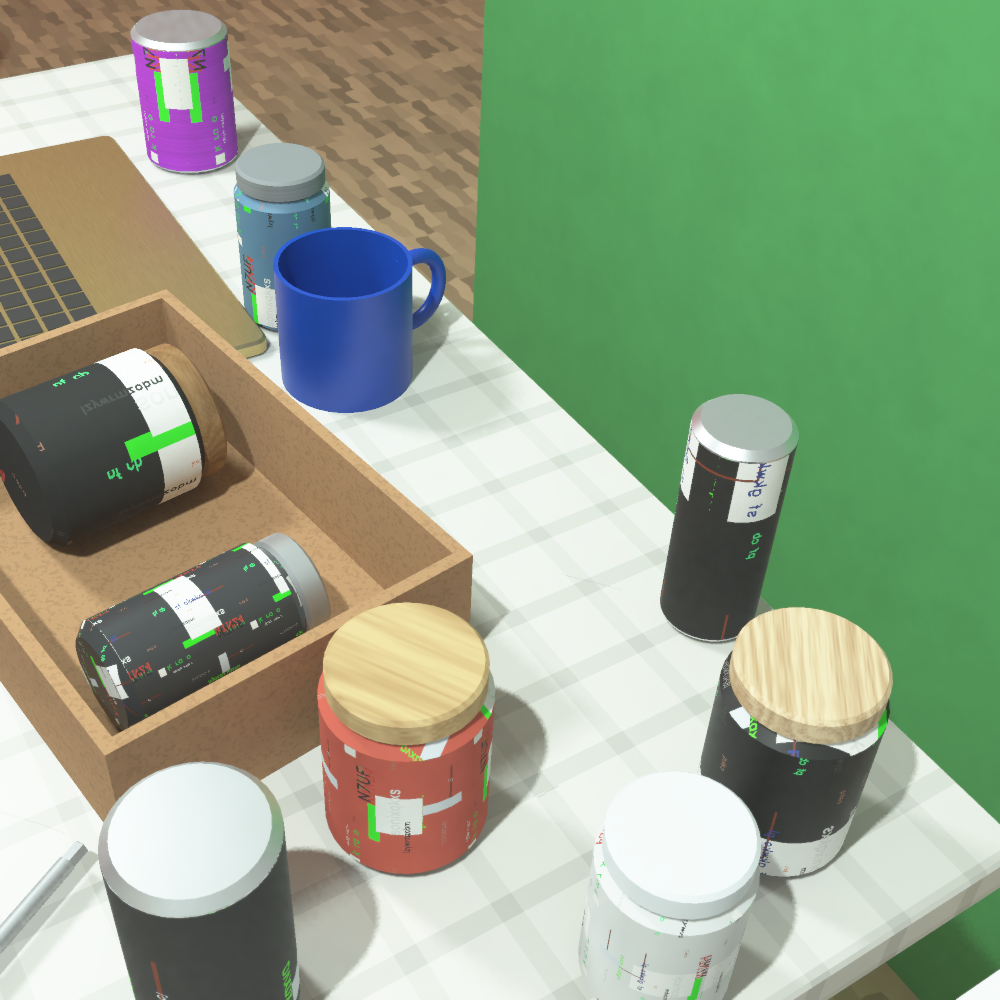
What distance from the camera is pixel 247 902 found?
473mm

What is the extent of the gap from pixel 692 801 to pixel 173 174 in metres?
0.764

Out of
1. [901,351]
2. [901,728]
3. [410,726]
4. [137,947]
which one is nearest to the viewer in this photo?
[137,947]

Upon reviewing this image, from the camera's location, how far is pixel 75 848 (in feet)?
1.960

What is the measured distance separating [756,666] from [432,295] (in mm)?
428

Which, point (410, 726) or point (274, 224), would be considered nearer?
point (410, 726)

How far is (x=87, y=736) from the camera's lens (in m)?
0.575

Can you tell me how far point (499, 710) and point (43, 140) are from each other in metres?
0.713

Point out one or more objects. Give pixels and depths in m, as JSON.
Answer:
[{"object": "jar", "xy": [275, 215], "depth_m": 0.867}]

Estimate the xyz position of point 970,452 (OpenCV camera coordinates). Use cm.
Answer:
(37.3, -3.8, 106.6)

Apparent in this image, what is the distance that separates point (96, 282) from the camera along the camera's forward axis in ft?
3.110

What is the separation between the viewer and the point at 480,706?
56.5cm

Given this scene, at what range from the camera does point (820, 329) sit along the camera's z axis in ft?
3.835

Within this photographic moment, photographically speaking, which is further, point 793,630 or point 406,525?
point 406,525

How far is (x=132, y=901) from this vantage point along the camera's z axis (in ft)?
1.524

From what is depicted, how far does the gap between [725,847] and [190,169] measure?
0.776 metres

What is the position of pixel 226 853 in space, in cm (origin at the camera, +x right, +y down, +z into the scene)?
(-9.7, 12.5, 47.7)

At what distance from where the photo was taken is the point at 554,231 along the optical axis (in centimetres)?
148.8
